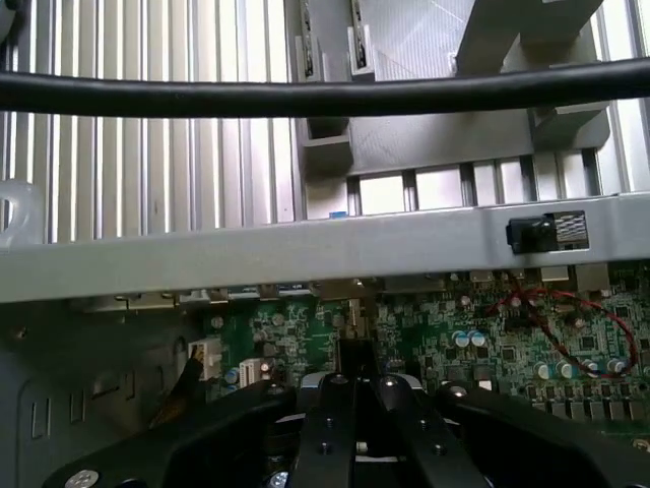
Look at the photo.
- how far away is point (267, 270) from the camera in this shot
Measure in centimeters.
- 11.0 centimeters.
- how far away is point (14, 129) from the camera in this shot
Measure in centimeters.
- 33.3 centimeters.
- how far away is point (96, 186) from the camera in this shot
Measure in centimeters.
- 31.6 centimeters.
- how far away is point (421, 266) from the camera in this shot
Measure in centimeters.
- 10.4 centimeters.
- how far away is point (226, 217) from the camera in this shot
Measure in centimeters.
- 29.7 centimeters.
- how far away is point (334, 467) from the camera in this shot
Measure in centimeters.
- 7.3 centimeters.
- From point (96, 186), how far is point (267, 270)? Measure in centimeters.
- 27.1 centimeters.
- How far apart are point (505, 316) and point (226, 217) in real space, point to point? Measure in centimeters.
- 20.1 centimeters.
